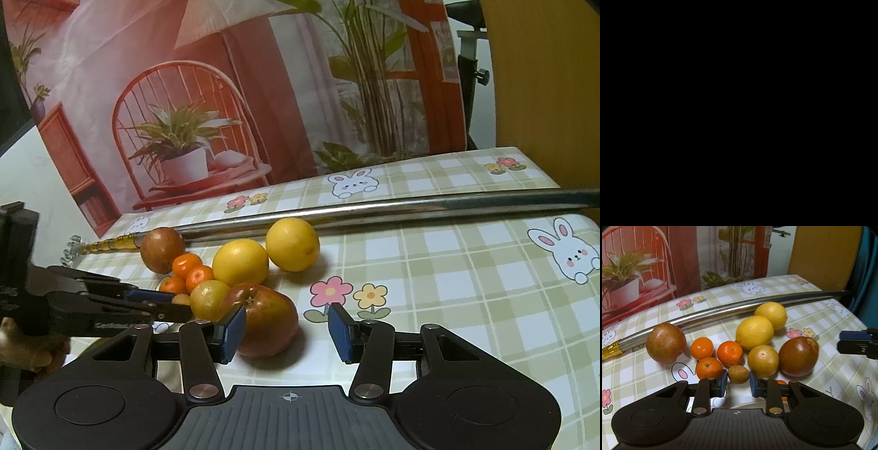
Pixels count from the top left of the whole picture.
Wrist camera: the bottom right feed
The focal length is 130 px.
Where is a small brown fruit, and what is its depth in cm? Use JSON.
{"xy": [738, 374], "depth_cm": 15.3}
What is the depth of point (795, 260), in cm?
47.8
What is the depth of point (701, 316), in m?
0.239
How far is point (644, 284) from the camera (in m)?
0.372
